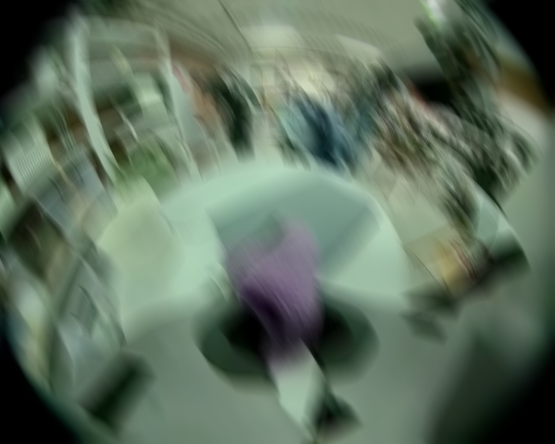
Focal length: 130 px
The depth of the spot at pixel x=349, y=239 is 15.0cm.
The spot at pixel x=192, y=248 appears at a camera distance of 16.3cm.
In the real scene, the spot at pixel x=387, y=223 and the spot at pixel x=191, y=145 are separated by 219.1cm, point to point.
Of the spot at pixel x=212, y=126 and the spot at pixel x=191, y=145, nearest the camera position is the spot at pixel x=191, y=145.
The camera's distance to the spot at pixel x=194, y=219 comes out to 20.4cm.
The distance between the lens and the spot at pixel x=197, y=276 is 13.5cm.
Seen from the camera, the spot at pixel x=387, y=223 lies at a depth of 18.4cm.
